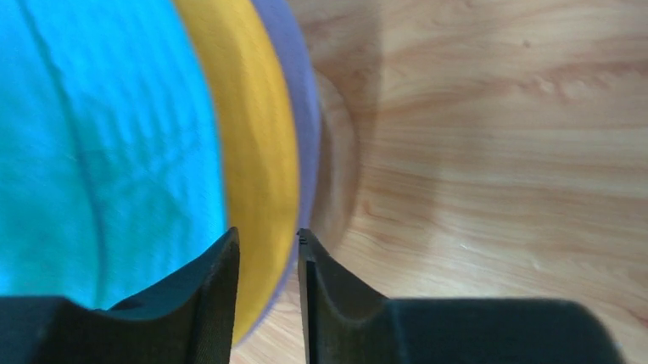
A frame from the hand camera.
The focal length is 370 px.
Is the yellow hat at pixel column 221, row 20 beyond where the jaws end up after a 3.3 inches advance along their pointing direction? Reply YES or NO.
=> NO
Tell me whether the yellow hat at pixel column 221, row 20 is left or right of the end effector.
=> left
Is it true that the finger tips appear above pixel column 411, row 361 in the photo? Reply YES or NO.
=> YES
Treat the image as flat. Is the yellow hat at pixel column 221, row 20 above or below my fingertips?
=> above
